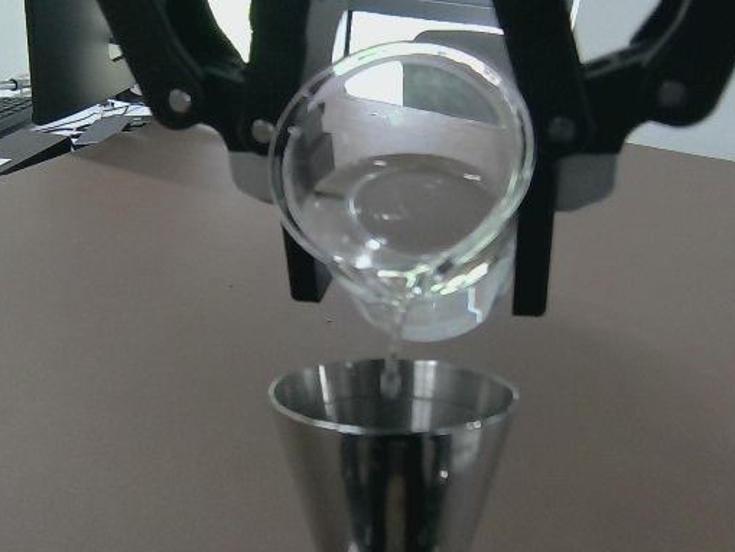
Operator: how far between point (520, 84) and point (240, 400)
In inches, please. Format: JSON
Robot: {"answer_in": 13.7}
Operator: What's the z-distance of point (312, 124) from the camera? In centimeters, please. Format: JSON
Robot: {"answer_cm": 13.1}
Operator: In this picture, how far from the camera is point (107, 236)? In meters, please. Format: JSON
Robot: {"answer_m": 0.633}
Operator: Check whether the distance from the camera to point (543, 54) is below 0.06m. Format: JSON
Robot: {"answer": false}
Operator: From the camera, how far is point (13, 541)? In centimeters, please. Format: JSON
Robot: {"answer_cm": 31.9}
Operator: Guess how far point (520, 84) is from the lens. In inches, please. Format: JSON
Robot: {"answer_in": 5.0}
